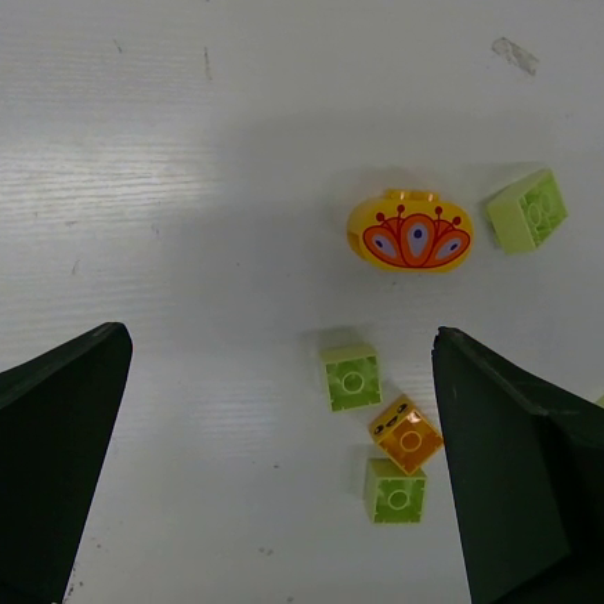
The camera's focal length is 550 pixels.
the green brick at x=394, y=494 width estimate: 3.6cm
